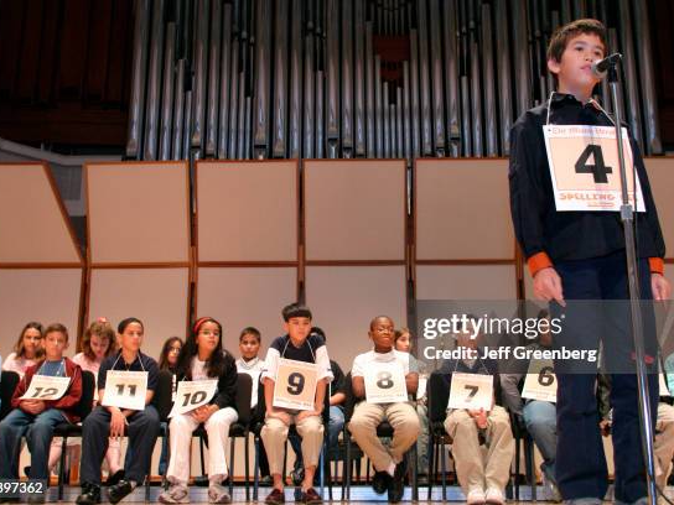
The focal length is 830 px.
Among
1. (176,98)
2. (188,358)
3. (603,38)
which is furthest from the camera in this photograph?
(176,98)

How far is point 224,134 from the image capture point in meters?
8.59

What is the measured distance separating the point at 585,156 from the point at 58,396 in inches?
152

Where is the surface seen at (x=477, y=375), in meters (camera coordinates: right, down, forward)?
(0.47, 0.42, 2.80)

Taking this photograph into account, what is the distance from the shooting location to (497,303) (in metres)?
2.17

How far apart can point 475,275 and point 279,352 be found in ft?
8.32

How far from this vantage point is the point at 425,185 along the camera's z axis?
7243 millimetres

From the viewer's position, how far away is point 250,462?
22.0 ft

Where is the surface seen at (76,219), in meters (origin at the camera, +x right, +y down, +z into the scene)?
(-2.69, -0.34, 8.57)

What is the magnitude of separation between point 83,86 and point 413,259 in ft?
14.1

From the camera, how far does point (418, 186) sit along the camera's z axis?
7.25 meters

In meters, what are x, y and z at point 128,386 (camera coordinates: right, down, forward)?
(-1.30, 0.84, 5.17)

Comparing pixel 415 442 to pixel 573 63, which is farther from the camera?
pixel 415 442

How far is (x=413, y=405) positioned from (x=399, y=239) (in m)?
2.31

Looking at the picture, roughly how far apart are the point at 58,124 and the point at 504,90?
4773 mm

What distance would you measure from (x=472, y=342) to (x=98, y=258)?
5.82 meters

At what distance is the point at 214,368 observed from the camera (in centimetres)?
533

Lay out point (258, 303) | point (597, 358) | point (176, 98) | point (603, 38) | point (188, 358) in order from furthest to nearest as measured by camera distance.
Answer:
point (176, 98), point (258, 303), point (188, 358), point (603, 38), point (597, 358)

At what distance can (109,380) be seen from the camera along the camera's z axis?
17.0 feet

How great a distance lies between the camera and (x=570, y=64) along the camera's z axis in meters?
2.61

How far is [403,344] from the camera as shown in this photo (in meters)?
6.39

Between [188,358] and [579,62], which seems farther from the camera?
[188,358]
